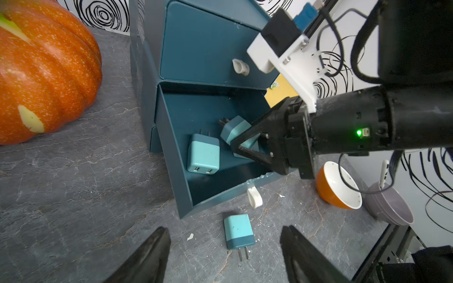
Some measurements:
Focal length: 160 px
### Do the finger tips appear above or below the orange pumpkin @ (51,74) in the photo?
below

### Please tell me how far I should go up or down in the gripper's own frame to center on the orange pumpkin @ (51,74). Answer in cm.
7.3 cm up

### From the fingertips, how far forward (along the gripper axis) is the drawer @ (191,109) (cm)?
about 20.6 cm

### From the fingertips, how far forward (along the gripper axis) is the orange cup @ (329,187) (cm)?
about 22.5 cm

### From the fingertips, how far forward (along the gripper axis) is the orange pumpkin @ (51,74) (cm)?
about 13.2 cm

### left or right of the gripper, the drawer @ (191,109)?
left

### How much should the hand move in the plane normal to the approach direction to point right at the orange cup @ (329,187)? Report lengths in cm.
24.6 cm to the right, then 16.6 cm down

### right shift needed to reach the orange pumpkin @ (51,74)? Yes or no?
no

